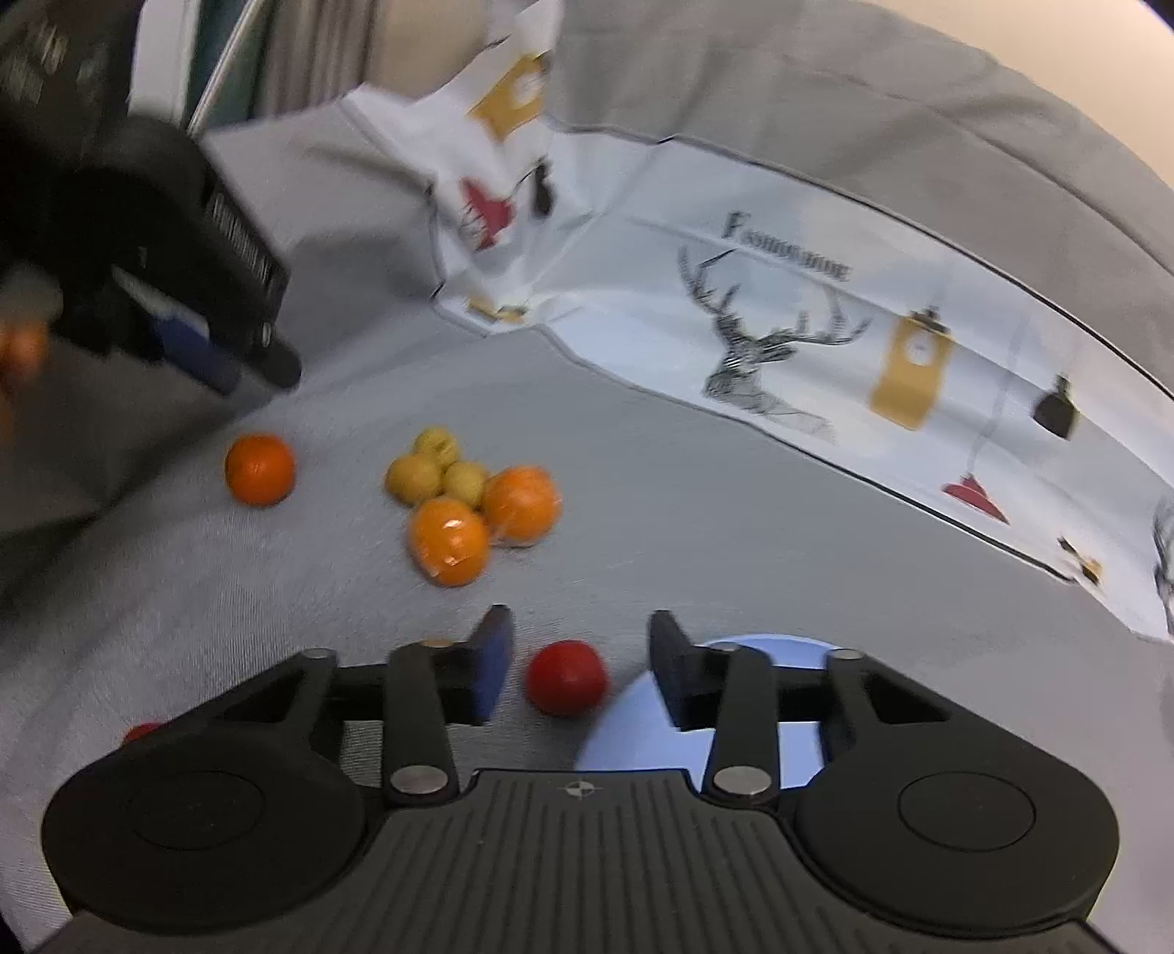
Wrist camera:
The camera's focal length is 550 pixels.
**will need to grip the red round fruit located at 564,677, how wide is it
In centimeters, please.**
Roughly 3.2 centimeters.

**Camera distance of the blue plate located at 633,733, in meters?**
I'd say 0.196 meters.

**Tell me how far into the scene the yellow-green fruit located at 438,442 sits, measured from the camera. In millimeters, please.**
It's 295 millimeters away.

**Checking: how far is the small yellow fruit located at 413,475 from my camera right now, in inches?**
That's 10.8 inches.

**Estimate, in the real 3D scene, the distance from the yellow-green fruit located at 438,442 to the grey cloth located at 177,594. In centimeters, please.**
It's about 16.2 centimeters.

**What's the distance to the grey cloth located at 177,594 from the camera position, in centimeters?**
Depth: 20.0 centimeters.

